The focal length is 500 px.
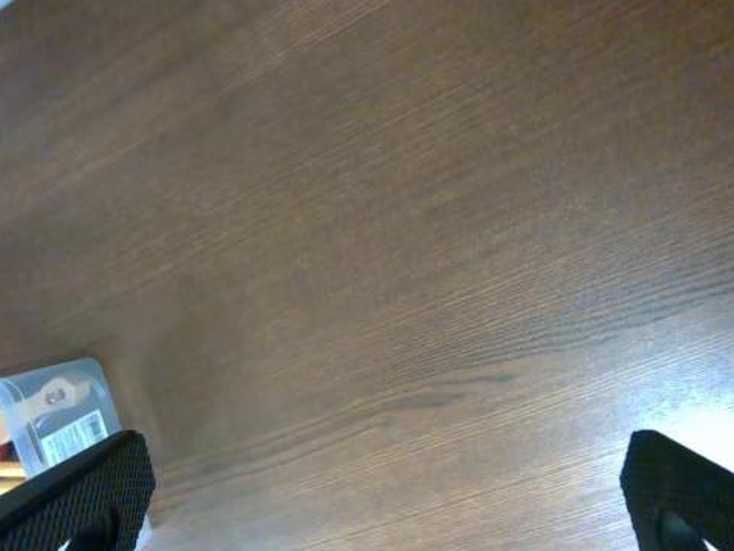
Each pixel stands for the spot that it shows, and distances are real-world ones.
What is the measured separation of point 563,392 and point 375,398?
0.135 m

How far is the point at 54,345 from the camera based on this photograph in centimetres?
42.5

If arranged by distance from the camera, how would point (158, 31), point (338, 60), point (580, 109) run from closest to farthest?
point (580, 109) < point (338, 60) < point (158, 31)

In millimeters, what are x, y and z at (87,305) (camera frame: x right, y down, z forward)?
(-230, 25, 415)

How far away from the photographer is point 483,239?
345 mm

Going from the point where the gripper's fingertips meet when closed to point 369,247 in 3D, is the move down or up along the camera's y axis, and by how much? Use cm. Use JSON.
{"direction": "up", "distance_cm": 5.5}

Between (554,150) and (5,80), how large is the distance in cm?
43.5

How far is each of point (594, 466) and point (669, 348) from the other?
98mm

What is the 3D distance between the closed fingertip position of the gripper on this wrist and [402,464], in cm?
30.0

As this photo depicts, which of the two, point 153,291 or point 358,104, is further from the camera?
point 153,291

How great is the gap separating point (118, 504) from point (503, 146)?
1.026ft

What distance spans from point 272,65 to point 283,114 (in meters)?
0.036

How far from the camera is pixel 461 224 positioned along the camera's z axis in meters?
0.347

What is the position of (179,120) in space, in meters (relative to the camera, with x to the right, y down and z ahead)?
(-0.143, -0.119, 0.382)

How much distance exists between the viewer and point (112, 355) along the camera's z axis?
16.32 inches

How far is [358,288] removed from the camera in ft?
1.203

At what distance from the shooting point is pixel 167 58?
1.243ft

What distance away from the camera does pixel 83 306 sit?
415mm

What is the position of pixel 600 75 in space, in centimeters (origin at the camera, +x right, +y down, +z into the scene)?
(15.4, -13.1, 32.0)

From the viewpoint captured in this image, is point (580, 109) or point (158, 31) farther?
point (158, 31)

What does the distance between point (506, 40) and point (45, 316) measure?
424 mm

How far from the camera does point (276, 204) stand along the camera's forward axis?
373 millimetres

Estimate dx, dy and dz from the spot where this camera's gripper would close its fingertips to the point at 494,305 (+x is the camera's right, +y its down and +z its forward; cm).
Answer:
(8.8, -1.3, 25.3)

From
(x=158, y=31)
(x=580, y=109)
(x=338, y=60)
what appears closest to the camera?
(x=580, y=109)

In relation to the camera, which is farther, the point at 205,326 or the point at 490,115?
the point at 205,326

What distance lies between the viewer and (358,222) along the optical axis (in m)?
0.362

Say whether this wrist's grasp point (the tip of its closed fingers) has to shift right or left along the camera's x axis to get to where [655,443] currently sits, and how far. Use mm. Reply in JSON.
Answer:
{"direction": "right", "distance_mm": 47}
